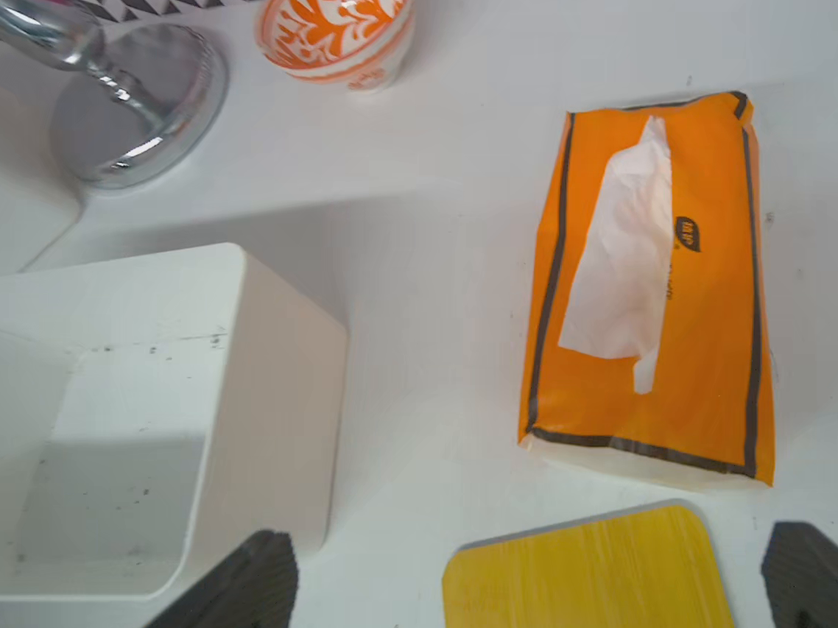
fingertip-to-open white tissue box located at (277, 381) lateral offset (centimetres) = left: 10.1
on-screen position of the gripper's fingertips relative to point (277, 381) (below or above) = below
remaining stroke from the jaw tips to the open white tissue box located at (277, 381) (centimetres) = 11.5
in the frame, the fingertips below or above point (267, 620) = above
